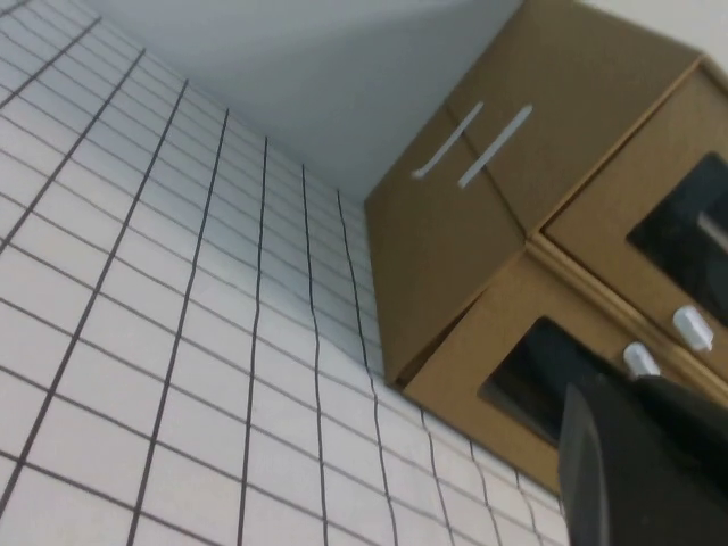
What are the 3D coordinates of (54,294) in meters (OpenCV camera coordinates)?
(-0.154, 0.007, 0.343)

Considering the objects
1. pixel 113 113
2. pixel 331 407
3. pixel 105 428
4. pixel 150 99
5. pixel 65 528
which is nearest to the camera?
pixel 65 528

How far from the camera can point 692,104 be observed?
1.352 feet

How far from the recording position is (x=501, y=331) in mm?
471

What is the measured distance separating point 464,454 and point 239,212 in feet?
0.84

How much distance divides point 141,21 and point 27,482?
0.55 meters

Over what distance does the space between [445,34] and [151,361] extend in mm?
486

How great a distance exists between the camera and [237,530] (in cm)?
30.6

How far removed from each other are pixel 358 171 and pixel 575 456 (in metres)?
0.68

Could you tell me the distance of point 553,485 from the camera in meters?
0.54

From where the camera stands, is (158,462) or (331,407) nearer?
(158,462)

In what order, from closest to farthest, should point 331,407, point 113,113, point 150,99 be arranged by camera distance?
1. point 331,407
2. point 113,113
3. point 150,99

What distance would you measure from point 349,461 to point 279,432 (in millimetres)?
49

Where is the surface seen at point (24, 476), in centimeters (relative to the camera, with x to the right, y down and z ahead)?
(-12.8, 7.4, 26.1)

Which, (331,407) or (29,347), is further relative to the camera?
(331,407)

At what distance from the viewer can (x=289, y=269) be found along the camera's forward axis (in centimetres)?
53.8

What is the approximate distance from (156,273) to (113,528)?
179 millimetres

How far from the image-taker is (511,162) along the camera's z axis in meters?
0.53

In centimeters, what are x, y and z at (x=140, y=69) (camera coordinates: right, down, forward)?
(-21.1, -19.5, 65.0)

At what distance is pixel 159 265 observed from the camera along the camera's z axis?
1.388 ft

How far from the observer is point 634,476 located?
0.272ft

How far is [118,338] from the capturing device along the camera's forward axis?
35.0 centimetres

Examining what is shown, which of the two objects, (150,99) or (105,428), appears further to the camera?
(150,99)
